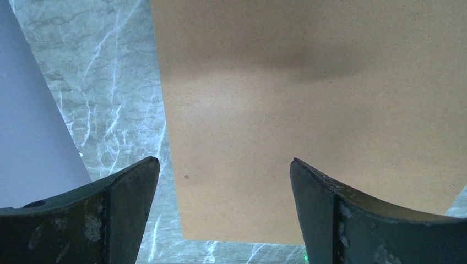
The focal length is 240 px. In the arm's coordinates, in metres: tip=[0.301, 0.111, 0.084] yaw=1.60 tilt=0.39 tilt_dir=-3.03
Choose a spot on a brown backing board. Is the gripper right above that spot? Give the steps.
Brown backing board: at (321, 82)
Where the gripper would land: (229, 113)
Offset right in the picture ≈ 0.076 m
Offset up in the picture ≈ 0.031 m
Picture right, in the arm's axes = (cos(yaw), sin(yaw)) = (cos(1.60), sin(1.60)) = (-0.029, 1.000)
Picture up, in the arm's axes = (-sin(yaw), cos(yaw)) = (-1.000, -0.029)
Move = offset right × picture right + offset up × picture up = 0.076 × (-0.029, 1.000) + 0.031 × (-1.000, -0.029) = (-0.033, 0.075) m
Target = tip + move = (0.301, 0.111) + (-0.033, 0.075) = (0.268, 0.186) m
Distance to move = √((-0.033)² + 0.075²) = 0.082 m
Lined up (within 0.02 m)? 0.082 ≥ 0.02, so no
